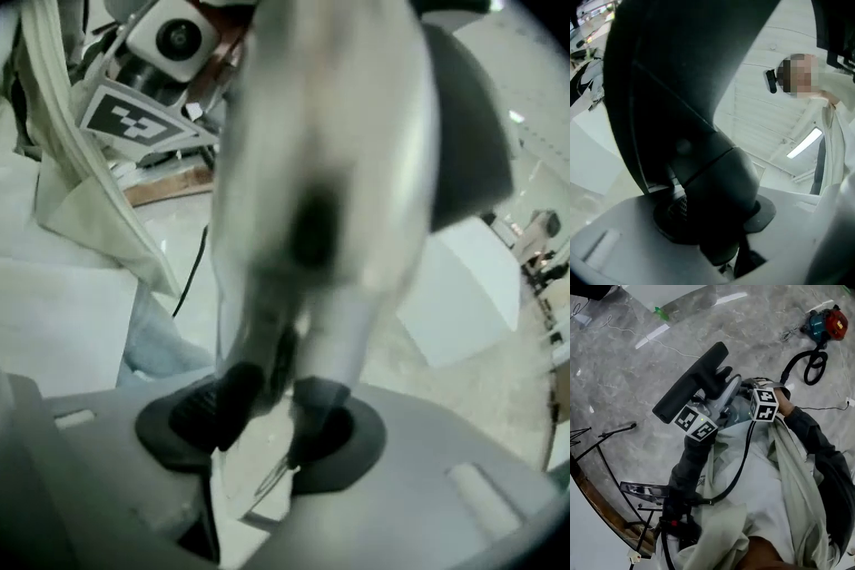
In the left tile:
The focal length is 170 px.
Q1. Can you tell how far the spot at 198,180 is from the camera? Roughly is fine.
A1. 1.9 m

Q2. Judging from the image, how far is the spot at 198,298 from the spot at 182,171? Roughly is fine.
A2. 2.0 m

Q3. Which is closer: the spot at 182,171, the spot at 180,254?
A3. the spot at 180,254

Q4. What's the range from the camera to the spot at 198,298? Roughly is fine.
A4. 1.0 m

